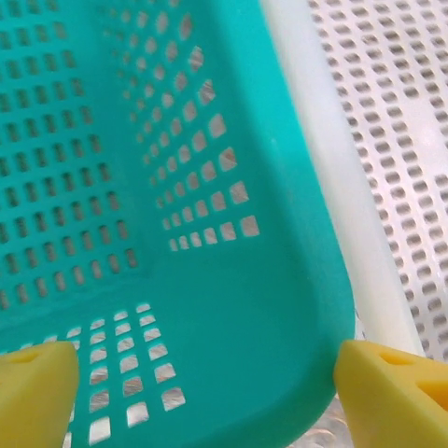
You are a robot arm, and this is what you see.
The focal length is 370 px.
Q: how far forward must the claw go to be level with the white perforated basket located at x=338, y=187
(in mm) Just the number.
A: 126
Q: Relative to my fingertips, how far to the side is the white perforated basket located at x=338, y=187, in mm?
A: right 74
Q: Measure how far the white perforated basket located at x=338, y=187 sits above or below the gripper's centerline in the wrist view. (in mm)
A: up 2
